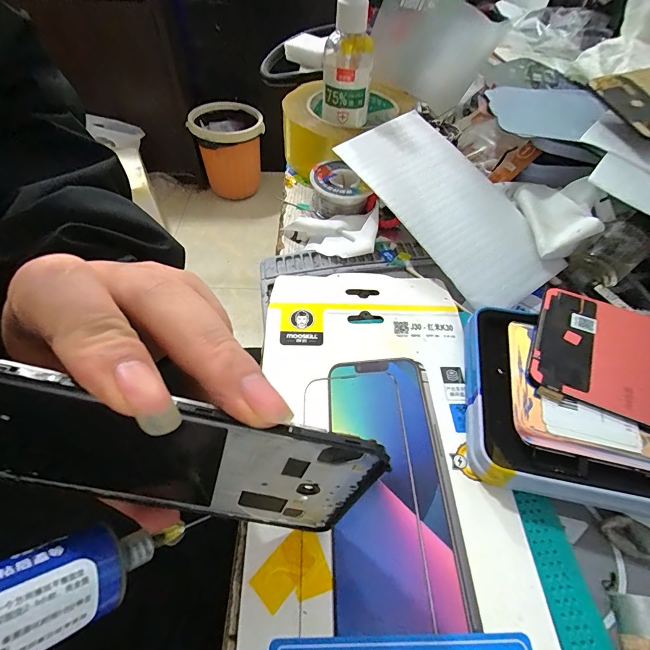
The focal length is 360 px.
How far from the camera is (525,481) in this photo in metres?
0.156

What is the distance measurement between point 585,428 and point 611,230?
15.4cm

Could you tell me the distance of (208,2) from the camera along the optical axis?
1201mm

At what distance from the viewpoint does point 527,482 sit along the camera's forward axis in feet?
0.514

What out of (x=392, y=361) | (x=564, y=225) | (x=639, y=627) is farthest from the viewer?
(x=564, y=225)

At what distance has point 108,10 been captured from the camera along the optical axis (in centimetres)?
109.9

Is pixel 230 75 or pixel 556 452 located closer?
pixel 556 452

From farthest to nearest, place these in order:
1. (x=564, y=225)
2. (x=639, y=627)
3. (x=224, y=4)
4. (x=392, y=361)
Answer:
1. (x=224, y=4)
2. (x=564, y=225)
3. (x=392, y=361)
4. (x=639, y=627)

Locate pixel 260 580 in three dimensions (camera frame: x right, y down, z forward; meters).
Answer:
(-0.026, 0.102, 0.142)

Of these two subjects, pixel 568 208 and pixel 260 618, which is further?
pixel 568 208

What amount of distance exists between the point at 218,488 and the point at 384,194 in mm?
209

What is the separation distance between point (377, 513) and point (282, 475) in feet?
0.194

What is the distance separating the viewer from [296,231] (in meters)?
0.282

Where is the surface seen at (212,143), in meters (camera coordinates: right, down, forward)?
(-0.422, -0.678, 1.336)

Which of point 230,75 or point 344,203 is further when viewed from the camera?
point 230,75

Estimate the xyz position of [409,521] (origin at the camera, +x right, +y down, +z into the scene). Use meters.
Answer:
(0.037, 0.086, 0.156)

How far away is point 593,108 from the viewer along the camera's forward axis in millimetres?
304

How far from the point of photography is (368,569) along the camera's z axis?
5.75 inches

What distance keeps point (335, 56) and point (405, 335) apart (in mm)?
231

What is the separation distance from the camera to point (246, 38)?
1.244 m

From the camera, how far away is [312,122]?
30.3cm

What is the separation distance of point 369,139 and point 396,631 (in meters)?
0.295

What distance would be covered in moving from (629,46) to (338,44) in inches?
10.09
